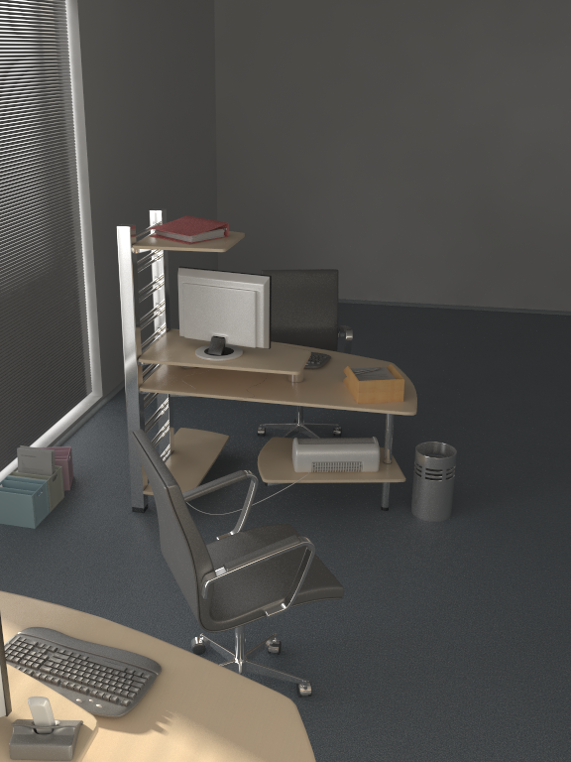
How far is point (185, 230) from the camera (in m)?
4.41
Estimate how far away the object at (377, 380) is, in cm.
437.7
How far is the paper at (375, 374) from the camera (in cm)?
438.3
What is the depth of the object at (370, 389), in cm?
439.6
